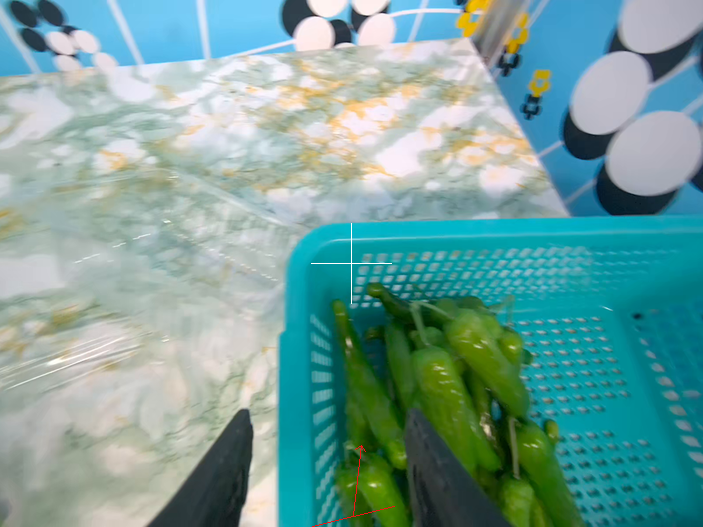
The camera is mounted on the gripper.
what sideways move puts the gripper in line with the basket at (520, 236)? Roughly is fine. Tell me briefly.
For the basket at (520, 236): 131 mm right.
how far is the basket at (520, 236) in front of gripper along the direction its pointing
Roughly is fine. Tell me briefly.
Close to 118 mm.
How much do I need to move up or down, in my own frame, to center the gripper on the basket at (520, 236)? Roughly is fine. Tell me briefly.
Target offset 13 mm up.
